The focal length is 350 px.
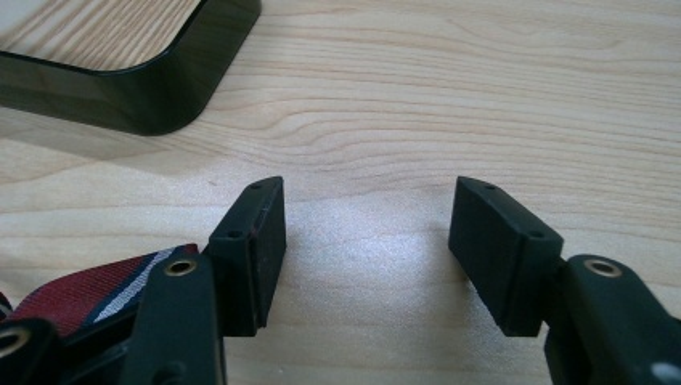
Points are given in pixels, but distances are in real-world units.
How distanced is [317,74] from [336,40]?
0.075 feet

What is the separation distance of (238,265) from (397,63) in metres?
0.12

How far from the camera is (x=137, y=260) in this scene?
3.45 inches

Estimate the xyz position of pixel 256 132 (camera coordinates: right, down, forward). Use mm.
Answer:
(-31, -22, 130)

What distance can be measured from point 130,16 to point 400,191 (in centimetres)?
13.7

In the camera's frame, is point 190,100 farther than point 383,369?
Yes

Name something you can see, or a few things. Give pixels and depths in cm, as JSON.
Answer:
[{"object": "tray", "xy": [174, 84], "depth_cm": 11.6}]

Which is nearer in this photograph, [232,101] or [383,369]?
[383,369]

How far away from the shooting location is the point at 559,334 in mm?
62

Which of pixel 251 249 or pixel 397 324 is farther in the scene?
pixel 397 324

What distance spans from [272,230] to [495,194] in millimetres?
53

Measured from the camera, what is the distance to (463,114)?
135 millimetres

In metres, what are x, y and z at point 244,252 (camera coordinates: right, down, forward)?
(-0.018, 0.011, 0.066)

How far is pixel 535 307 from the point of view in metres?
0.07

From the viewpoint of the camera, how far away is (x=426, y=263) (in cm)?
10.7

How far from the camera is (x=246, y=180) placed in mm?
120

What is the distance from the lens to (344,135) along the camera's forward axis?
0.426 ft

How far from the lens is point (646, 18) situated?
0.547 feet
